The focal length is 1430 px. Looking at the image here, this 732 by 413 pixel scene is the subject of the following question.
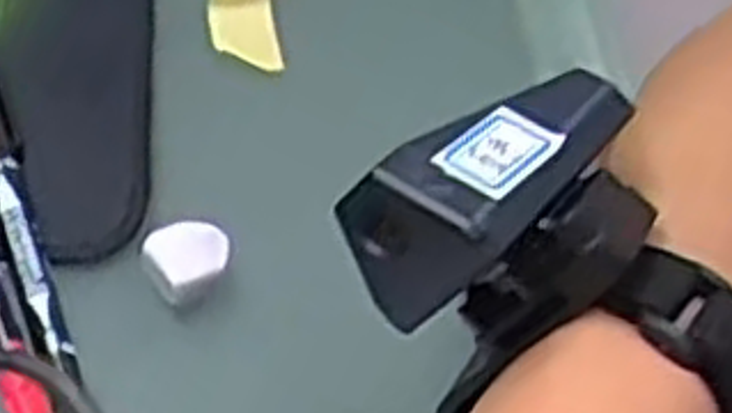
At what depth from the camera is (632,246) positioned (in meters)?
0.291

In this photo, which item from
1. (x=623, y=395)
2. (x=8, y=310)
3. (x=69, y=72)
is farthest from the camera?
(x=69, y=72)

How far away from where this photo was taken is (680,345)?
282mm

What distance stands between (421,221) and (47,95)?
0.529 ft

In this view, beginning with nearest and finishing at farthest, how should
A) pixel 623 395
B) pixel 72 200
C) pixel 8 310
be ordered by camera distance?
pixel 623 395
pixel 8 310
pixel 72 200

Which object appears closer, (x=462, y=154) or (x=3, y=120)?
(x=462, y=154)

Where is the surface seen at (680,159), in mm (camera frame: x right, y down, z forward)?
(73, -11, 345)

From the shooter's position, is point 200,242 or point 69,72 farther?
point 69,72

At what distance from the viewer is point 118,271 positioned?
0.364m

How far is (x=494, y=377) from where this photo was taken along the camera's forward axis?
298mm

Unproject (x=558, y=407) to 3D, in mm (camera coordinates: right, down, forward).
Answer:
(36, 37, 275)

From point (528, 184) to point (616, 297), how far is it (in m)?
0.028

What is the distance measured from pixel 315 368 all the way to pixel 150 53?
0.123 metres

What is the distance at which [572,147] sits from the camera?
0.971ft

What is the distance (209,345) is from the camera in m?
0.365

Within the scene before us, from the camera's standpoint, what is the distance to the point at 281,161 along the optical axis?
430 millimetres

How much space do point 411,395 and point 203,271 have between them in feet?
0.205

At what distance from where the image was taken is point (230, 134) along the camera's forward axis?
16.76 inches

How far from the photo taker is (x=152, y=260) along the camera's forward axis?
36.0 cm

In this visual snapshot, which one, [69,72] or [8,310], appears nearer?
[8,310]

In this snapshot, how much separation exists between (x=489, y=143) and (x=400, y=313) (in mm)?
38

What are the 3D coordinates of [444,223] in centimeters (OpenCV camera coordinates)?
(1.5, 0.3, 27.5)

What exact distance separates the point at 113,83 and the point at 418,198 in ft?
0.539
